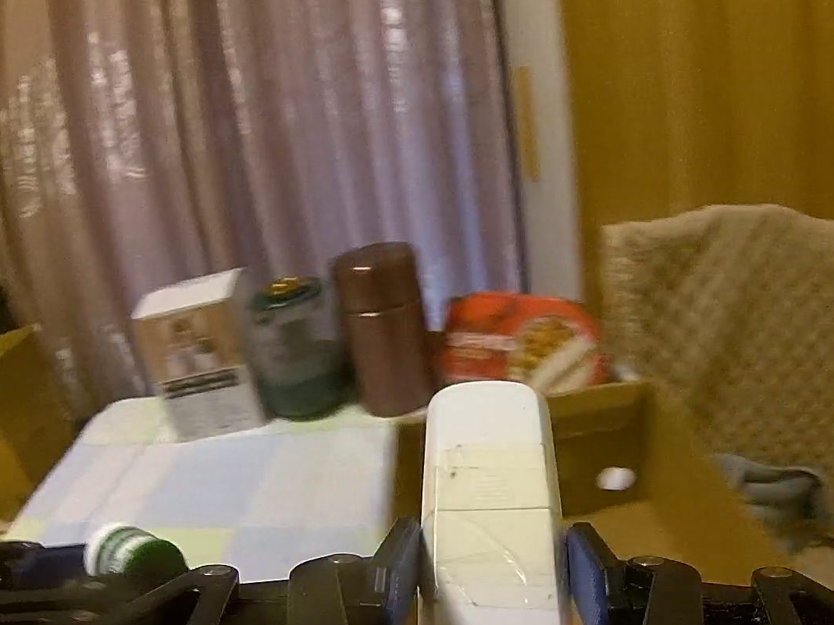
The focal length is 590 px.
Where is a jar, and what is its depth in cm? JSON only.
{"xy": [297, 349], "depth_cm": 68.8}
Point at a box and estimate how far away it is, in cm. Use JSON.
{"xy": [189, 324], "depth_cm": 63.8}
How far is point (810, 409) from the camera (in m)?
0.77
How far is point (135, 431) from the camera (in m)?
0.75
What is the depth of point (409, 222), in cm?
149.8
